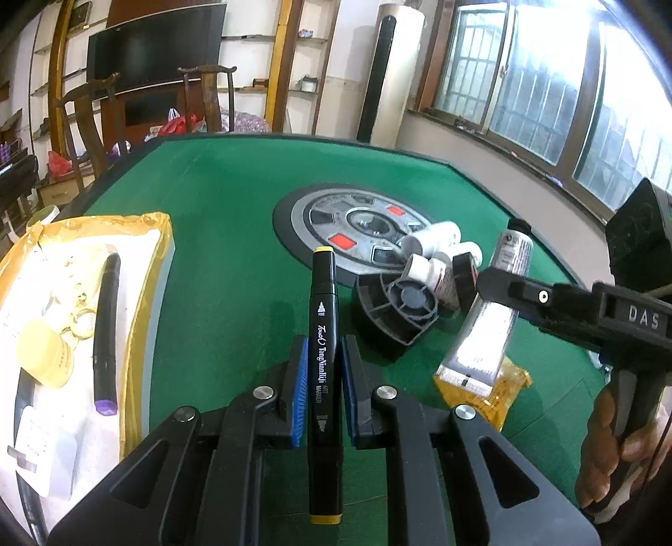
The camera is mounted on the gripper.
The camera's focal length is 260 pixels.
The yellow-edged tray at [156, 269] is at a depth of 14.6 cm.
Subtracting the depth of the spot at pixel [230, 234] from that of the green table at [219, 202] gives 4.4 cm.
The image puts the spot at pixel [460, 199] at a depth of 44.0 cm.
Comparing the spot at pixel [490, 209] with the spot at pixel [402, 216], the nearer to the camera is the spot at pixel [402, 216].
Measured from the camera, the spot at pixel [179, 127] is 137.9 cm away.
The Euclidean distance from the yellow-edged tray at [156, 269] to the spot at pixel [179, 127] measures 183.6 cm.
